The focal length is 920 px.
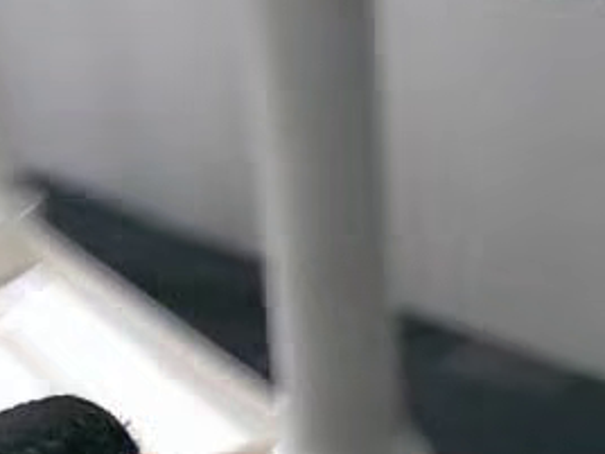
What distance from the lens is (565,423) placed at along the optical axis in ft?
1.453

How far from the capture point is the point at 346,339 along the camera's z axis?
0.344 m

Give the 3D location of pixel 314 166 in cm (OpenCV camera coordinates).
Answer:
(0.4, -2.0, 31.3)

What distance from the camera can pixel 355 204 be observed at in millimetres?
322

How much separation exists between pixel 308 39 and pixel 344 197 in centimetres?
5.5

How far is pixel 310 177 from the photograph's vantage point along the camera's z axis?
315 mm

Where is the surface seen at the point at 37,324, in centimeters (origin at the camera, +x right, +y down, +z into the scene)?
(-15.0, 5.6, 52.5)

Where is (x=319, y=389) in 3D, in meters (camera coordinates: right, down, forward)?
(0.006, 0.063, 0.351)

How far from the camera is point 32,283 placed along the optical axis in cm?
57.6

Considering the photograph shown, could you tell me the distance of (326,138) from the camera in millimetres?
309

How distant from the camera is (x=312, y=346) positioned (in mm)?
346

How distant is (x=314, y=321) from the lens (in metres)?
0.341

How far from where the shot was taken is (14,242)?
597 mm
